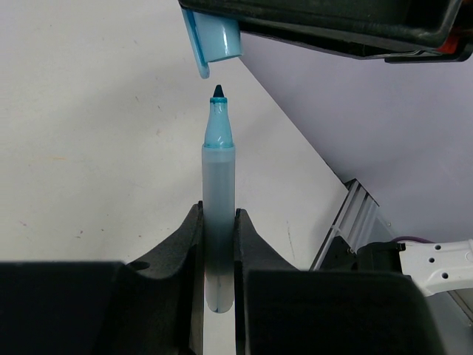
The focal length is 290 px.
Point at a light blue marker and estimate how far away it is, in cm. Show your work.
Position in the image: (217, 148)
Opposite edges: (202, 198), (234, 198)
Size in the image = 234 − 202 = 32 px
True size ≈ 1.4 cm
Depth = focal length × true size ÷ size in the image = 290 × 1.4 ÷ 32 = 12.7 cm
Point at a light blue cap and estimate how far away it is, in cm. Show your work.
Position in the image: (214, 36)
Opposite edges: (191, 44), (238, 31)
Size in the image = √((238 − 191)² + (44 − 31)²) = 49 px
True size ≈ 1.7 cm
Depth = focal length × true size ÷ size in the image = 290 × 1.7 ÷ 49 = 10.1 cm
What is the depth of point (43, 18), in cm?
41.2
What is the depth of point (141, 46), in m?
0.493
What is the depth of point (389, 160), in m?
0.625
